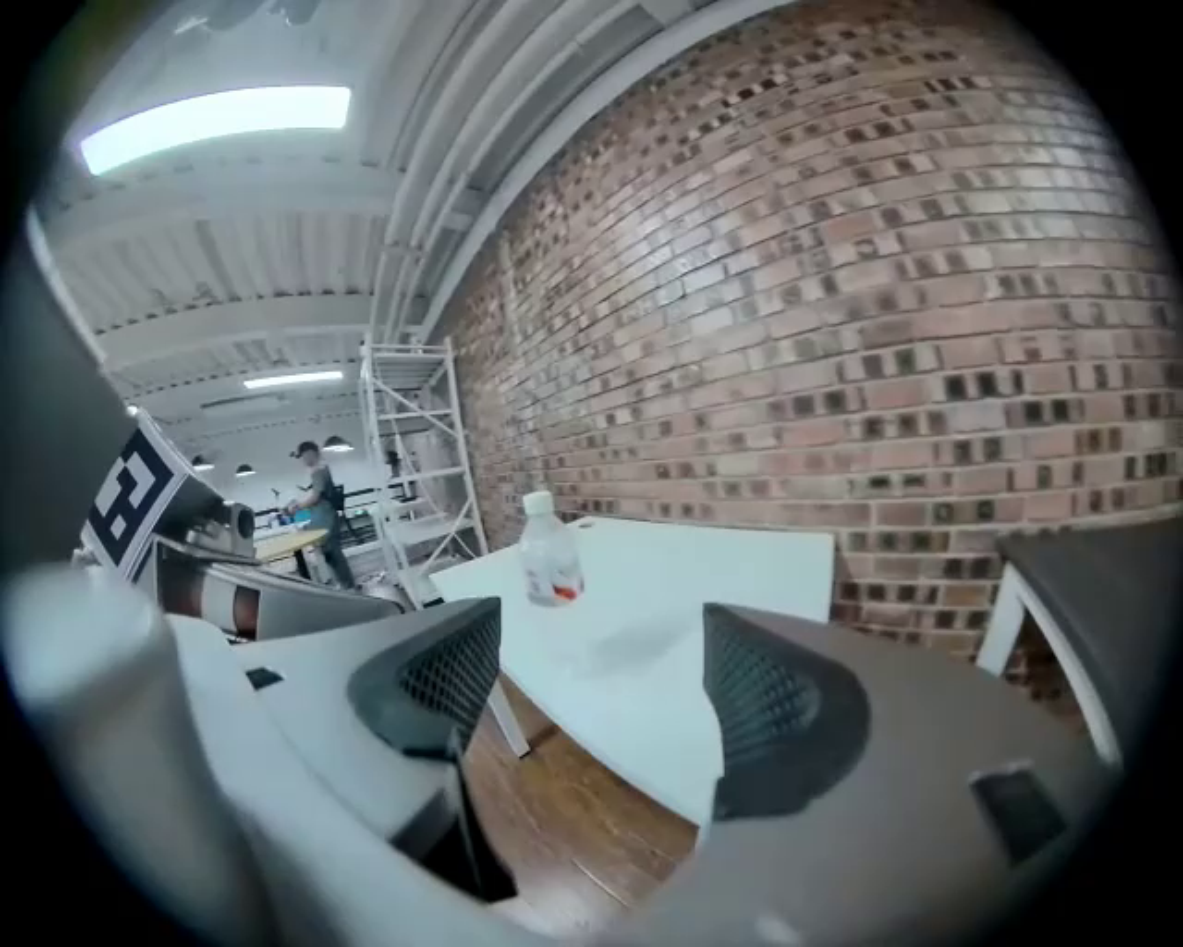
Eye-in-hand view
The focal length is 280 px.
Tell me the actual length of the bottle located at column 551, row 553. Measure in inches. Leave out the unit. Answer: 5.0
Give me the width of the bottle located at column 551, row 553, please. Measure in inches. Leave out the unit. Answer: 2.5
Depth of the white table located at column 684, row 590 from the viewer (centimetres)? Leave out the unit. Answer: 45.2
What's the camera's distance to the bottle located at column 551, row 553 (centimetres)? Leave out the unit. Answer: 28.5
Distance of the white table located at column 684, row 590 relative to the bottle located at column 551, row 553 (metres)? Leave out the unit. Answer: 0.291
